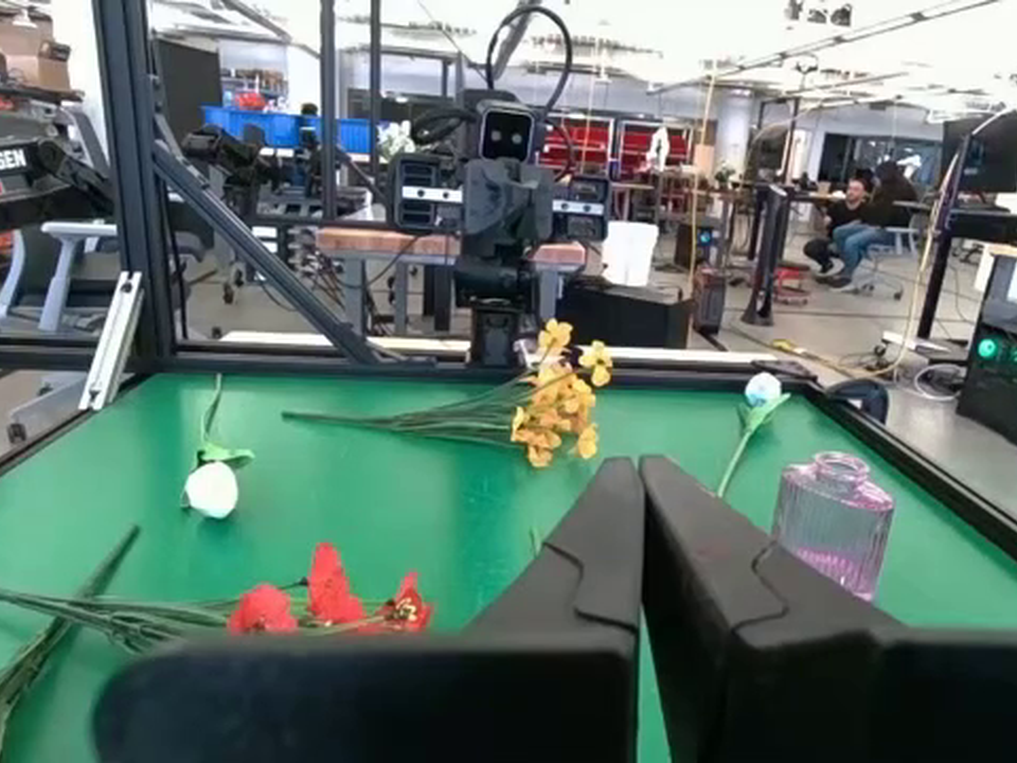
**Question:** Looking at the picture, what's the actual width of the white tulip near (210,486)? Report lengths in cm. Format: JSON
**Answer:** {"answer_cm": 3}

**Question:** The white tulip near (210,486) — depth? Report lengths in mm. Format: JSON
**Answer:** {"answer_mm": 445}

